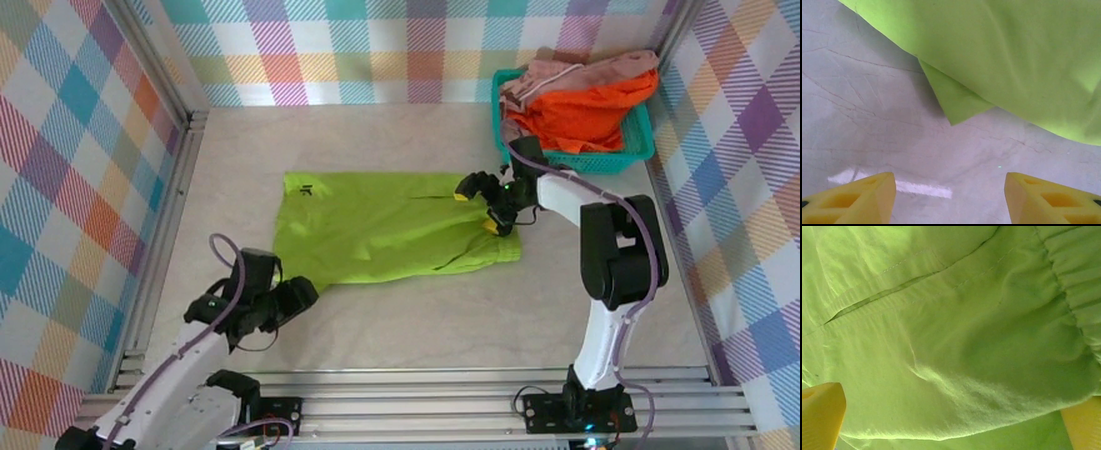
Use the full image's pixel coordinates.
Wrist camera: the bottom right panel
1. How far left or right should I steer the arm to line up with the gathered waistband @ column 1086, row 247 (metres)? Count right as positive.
0.035
